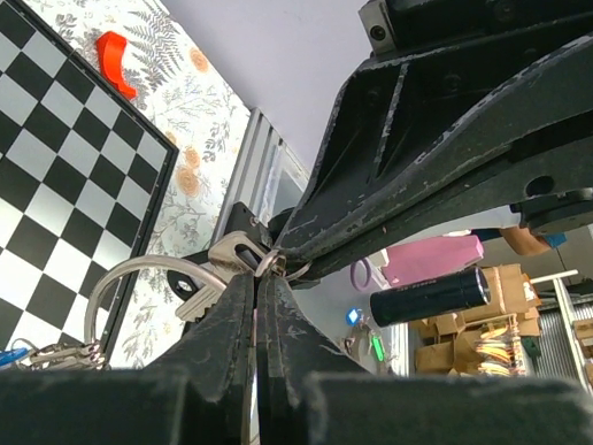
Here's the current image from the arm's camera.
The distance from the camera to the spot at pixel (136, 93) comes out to 54.5 cm.
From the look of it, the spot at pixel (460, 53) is 15.9 cm from the camera.
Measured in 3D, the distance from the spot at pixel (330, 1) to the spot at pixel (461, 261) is 57.7 cm.
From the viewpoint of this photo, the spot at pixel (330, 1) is 69.3 cm away.
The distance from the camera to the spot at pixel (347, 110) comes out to 17.9 cm.
